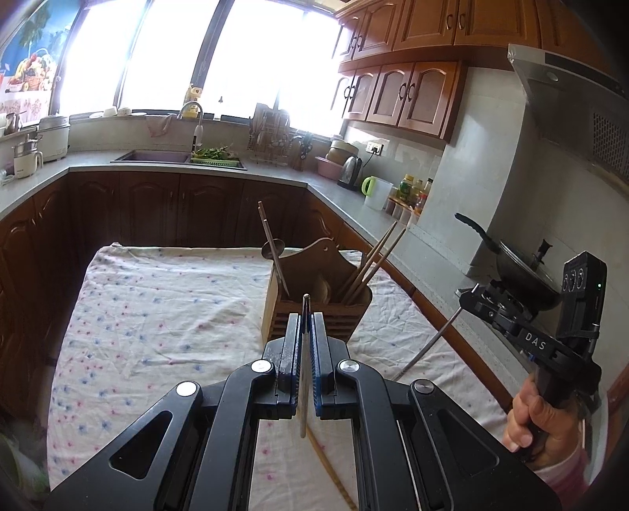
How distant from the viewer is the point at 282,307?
32.4 cm

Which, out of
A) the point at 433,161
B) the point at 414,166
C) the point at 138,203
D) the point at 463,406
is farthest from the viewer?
the point at 414,166

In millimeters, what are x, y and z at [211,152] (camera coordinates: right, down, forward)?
(-536, -618, 1262)

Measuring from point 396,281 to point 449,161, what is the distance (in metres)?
0.603

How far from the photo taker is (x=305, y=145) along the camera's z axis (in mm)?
1588

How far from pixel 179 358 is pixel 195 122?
162.9 centimetres

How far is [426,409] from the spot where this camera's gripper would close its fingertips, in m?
0.085

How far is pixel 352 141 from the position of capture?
1.902 meters

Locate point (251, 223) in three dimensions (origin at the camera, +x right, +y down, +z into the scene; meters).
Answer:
(-0.298, -0.203, 1.384)

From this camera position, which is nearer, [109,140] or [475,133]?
[475,133]

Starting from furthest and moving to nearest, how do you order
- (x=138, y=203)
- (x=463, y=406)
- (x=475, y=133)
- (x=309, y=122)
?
(x=309, y=122) → (x=138, y=203) → (x=475, y=133) → (x=463, y=406)

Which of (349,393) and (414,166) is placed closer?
(349,393)

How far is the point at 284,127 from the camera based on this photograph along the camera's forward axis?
1.486 metres

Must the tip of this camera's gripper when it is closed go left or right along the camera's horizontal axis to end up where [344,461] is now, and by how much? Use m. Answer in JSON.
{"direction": "right", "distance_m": 0.055}

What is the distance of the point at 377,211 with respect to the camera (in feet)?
3.955

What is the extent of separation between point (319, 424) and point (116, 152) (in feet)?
5.943

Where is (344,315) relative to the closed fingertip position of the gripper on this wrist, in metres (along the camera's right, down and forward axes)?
(0.065, 0.053, 0.229)

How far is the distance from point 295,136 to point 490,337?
5.254 feet

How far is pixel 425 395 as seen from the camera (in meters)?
0.060

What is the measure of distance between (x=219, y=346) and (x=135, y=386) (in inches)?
6.09

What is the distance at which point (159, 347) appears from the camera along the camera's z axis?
311 mm

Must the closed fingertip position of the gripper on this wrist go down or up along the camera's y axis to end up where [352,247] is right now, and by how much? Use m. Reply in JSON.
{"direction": "up", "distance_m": 0.076}

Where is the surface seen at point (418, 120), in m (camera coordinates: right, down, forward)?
(0.552, -0.655, 0.926)

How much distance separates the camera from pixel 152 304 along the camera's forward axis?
0.378 m

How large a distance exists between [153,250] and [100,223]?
0.965m

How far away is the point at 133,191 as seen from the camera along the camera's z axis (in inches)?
40.26

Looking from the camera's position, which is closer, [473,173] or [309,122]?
[473,173]
